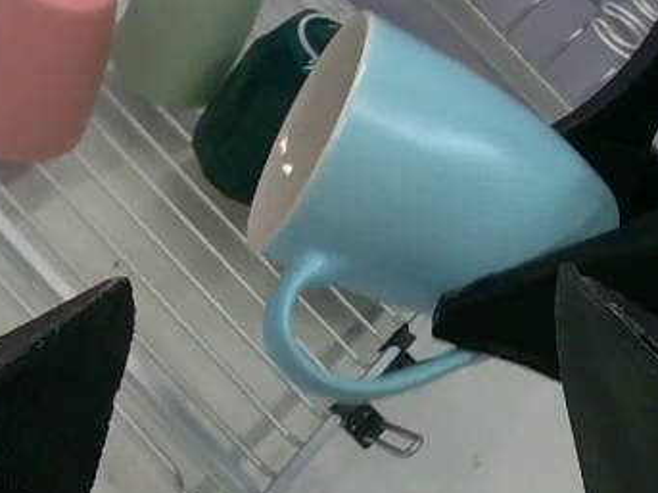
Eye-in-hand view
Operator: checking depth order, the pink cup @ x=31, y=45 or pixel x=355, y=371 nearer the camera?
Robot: The pink cup @ x=31, y=45.
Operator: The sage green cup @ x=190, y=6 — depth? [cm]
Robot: Roughly 43.4 centimetres from the viewpoint.
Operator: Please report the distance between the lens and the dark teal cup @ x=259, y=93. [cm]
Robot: The depth is 42.6 centimetres.
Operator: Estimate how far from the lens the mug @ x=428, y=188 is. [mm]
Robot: About 204 millimetres.
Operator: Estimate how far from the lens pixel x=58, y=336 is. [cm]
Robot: The camera is 12.2 centimetres from pixel x=58, y=336.
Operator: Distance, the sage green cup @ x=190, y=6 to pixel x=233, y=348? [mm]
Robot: Roughly 208 millimetres.
